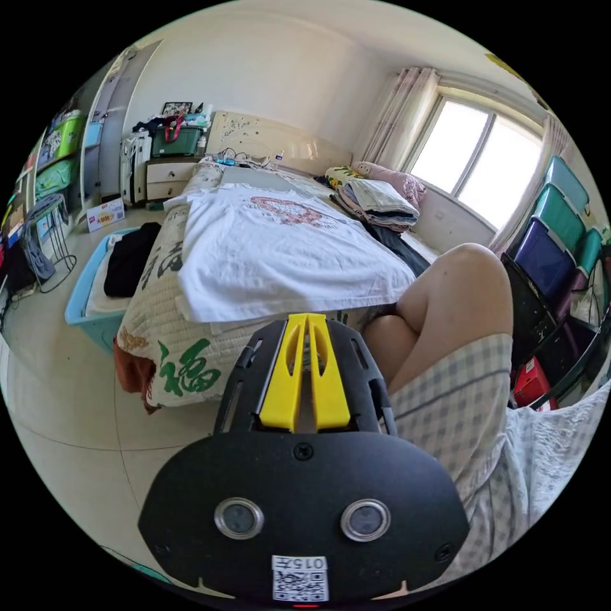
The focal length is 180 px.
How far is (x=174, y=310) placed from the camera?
0.195 m

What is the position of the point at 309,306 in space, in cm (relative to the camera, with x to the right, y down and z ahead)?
(0.1, -0.8, 28.7)

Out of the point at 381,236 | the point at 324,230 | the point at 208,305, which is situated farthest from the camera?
the point at 381,236

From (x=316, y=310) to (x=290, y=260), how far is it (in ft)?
0.314

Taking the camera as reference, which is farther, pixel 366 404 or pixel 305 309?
pixel 305 309

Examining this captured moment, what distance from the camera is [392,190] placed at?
821mm

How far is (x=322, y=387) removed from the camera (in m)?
0.073

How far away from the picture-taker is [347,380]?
7.5 centimetres

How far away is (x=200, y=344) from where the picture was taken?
216mm

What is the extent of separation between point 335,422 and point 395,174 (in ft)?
6.369

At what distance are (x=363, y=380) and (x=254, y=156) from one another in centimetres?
223.2

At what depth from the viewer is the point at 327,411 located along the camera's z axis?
0.063 meters

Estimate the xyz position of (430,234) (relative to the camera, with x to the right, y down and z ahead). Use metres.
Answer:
(1.241, -0.777, 1.461)

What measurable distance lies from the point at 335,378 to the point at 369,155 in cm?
273.4

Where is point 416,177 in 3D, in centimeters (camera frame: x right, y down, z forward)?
(130.6, -160.6, 154.9)

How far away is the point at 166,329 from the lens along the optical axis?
0.194m

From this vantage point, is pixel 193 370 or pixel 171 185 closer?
pixel 193 370

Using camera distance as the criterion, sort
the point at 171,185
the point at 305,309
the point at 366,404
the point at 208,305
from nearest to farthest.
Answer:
the point at 366,404, the point at 208,305, the point at 305,309, the point at 171,185

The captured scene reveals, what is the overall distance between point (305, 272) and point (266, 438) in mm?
267

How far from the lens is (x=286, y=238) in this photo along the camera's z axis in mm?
339

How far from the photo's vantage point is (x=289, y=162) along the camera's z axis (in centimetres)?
182.6

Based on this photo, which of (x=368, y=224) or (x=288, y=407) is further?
(x=368, y=224)

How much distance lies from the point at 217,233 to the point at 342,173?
1.911 meters
